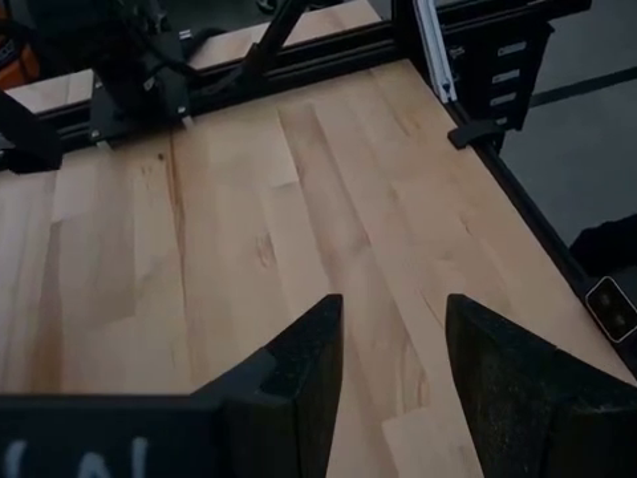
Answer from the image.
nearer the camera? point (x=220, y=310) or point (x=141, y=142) point (x=220, y=310)
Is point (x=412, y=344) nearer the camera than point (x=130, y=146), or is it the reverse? point (x=412, y=344)
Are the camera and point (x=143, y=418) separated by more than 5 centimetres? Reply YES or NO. NO
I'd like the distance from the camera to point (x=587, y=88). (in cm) 169.6 centimetres
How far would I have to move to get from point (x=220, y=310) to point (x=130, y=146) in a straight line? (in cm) 28.2 centimetres
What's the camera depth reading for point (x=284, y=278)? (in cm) 41.2 centimetres
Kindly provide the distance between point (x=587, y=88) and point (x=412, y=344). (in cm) 185.3 centimetres
